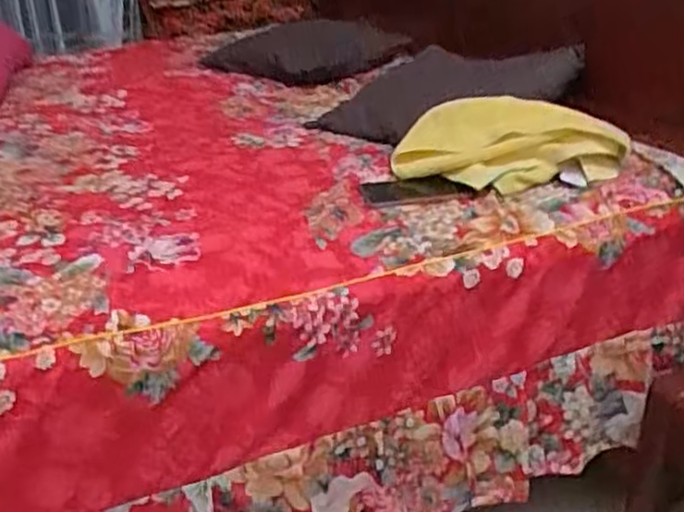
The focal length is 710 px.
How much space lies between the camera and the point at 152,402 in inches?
29.53

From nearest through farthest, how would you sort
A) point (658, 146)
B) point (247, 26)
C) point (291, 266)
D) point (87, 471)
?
point (87, 471)
point (291, 266)
point (658, 146)
point (247, 26)

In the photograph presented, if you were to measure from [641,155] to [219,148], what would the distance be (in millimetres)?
692

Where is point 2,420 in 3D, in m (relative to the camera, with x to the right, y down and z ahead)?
(-0.340, 0.164, 0.713)

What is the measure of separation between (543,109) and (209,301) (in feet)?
2.120

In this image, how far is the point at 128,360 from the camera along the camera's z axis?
2.442 ft

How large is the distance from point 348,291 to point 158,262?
245 mm

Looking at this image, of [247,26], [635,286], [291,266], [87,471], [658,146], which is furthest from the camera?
[247,26]

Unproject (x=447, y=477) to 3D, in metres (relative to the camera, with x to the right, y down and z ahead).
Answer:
(0.137, 0.286, 0.914)

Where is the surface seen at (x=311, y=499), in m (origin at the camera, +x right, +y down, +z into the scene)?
(-0.038, 0.296, 0.860)

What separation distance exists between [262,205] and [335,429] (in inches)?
13.45

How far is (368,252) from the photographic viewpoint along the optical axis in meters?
0.906

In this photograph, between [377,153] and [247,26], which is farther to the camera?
[247,26]

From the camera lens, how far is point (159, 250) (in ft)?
2.973

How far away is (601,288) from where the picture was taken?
0.932 meters

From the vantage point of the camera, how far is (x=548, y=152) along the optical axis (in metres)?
1.074

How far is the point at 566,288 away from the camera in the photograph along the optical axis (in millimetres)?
909

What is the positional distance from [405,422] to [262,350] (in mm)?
212

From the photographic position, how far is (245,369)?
0.776 m

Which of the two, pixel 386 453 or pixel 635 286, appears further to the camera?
pixel 635 286

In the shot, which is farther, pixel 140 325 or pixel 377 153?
pixel 377 153

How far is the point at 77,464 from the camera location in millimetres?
741

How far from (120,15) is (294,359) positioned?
2002 millimetres
